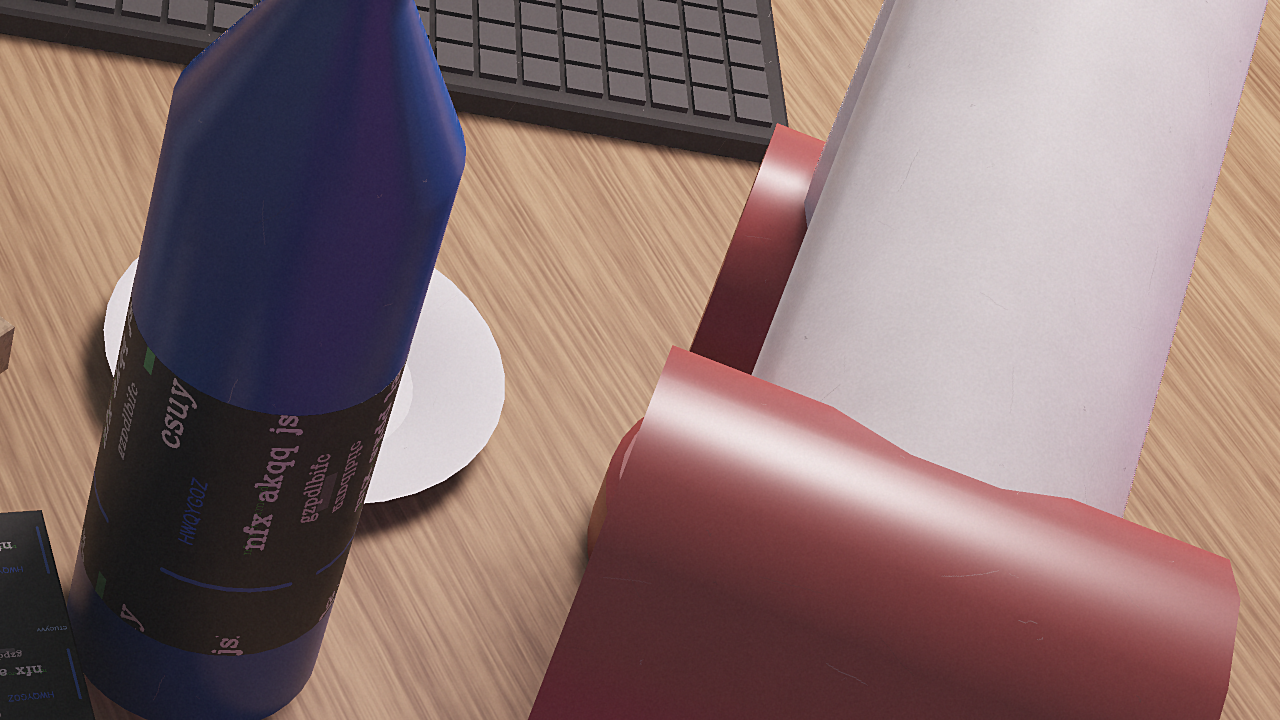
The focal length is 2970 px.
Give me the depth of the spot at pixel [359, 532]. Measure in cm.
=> 108.2cm
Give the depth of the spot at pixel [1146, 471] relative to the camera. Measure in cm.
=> 122.1cm
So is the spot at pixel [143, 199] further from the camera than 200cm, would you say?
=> no
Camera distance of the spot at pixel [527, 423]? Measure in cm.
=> 114.5cm
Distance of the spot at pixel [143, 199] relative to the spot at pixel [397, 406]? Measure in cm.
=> 14.1cm
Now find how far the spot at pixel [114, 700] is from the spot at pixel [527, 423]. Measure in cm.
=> 21.8cm
